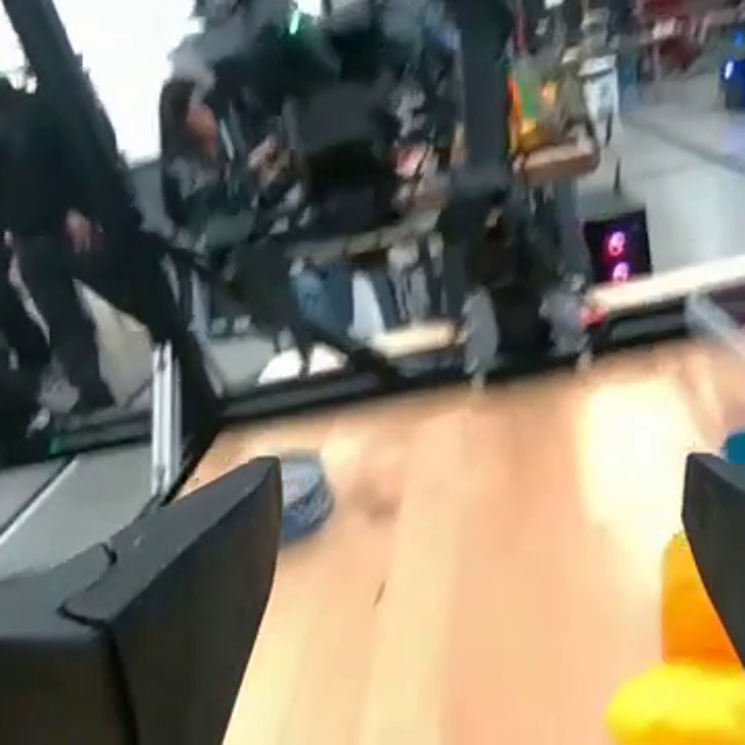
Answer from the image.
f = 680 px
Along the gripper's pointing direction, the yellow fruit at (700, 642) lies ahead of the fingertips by 13.8 centimeters.
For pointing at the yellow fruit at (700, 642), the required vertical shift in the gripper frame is down.
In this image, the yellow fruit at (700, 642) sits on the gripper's right.
